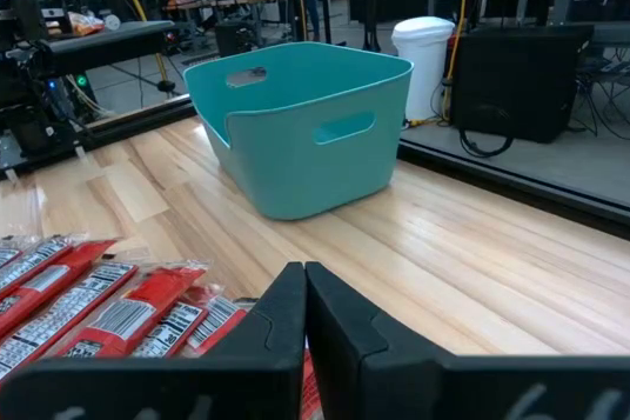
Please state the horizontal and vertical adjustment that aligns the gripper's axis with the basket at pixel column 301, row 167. 17mm right, 27mm down.
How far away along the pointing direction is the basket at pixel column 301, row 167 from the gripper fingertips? 230mm.
